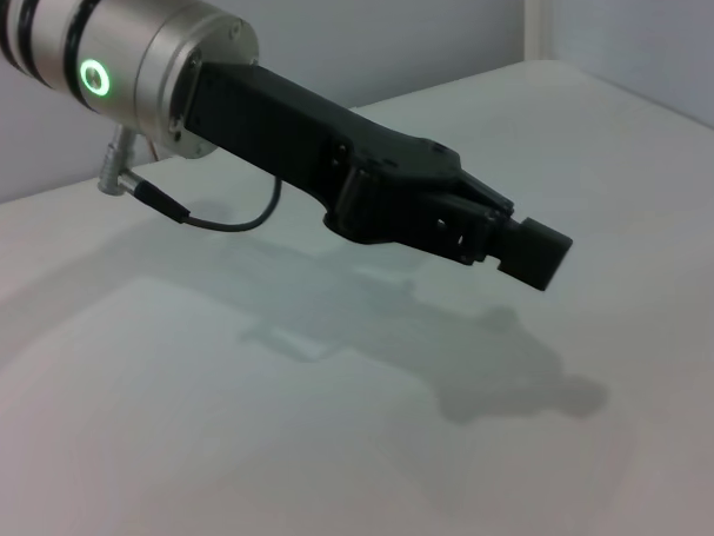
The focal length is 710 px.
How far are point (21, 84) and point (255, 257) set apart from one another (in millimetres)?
239

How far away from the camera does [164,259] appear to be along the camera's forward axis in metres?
0.500

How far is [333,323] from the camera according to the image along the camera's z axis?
1.363ft

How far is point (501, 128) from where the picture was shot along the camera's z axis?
23.26 inches

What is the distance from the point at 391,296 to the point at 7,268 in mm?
285

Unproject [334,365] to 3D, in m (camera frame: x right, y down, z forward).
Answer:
(-0.012, 0.053, 0.385)

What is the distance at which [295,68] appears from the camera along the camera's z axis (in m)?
0.628

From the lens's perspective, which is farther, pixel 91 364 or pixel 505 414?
pixel 91 364

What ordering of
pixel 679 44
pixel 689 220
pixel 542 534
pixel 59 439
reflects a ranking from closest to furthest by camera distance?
pixel 542 534
pixel 59 439
pixel 689 220
pixel 679 44

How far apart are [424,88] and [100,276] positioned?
359 millimetres

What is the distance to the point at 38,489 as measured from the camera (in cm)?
34.3

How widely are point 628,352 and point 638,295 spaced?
0.159ft

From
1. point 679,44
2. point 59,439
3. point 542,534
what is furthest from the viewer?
point 679,44

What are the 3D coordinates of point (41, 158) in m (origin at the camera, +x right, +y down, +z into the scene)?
(-0.258, -0.090, 0.593)

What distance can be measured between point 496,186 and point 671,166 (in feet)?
0.394

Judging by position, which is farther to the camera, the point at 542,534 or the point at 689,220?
the point at 689,220

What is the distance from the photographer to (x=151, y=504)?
0.326m

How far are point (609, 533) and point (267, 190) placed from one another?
369mm

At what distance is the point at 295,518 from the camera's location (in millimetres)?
307

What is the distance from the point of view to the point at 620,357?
0.358 m

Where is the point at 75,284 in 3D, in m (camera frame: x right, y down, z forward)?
(-0.191, 0.011, 0.489)

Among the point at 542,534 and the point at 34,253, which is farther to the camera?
the point at 34,253

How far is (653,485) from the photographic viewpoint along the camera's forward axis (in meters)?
0.295
